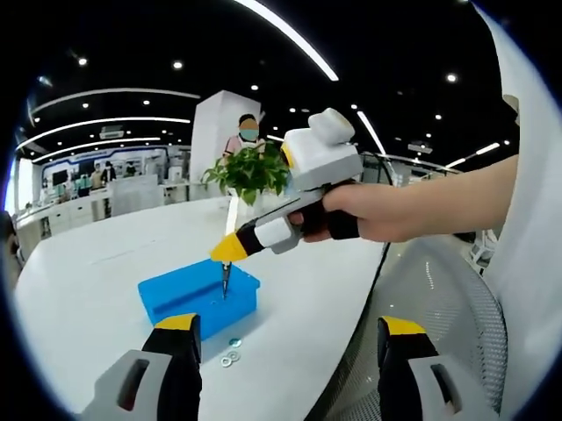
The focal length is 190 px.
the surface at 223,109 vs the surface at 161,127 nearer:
the surface at 223,109
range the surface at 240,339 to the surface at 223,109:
3.31 m
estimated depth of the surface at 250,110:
2.91 m
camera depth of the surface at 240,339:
0.21 m
